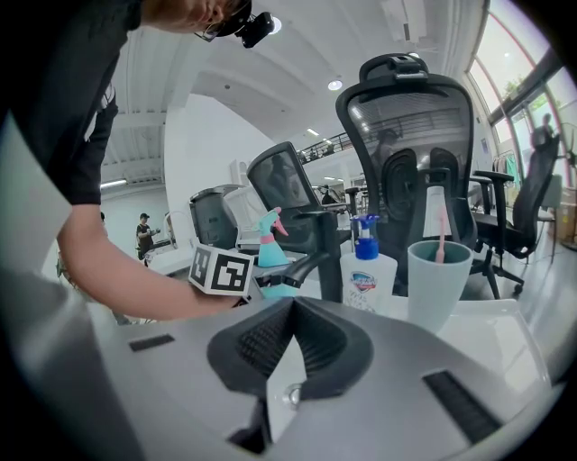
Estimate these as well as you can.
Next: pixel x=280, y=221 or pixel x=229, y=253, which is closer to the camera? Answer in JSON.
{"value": "pixel x=229, y=253"}

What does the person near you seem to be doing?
Handling items at a table

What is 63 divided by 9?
Seven

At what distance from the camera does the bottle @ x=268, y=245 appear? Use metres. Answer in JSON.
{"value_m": 0.29}

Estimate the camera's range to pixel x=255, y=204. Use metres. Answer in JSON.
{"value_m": 1.12}

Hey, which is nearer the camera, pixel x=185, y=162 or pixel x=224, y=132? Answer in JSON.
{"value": "pixel x=185, y=162"}

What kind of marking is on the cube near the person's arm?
It has blocky black-and-white square patterns, like printed tracking markers.

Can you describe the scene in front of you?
You are looking through a wide, fisheye-like view at a bright indoor room with white walls, large windows and several black mesh-backed chairs. A few containers, including a cup, stand on a white surface ahead, and a person in dark clothes leans in from the left. Another person can be seen farther back in the room.

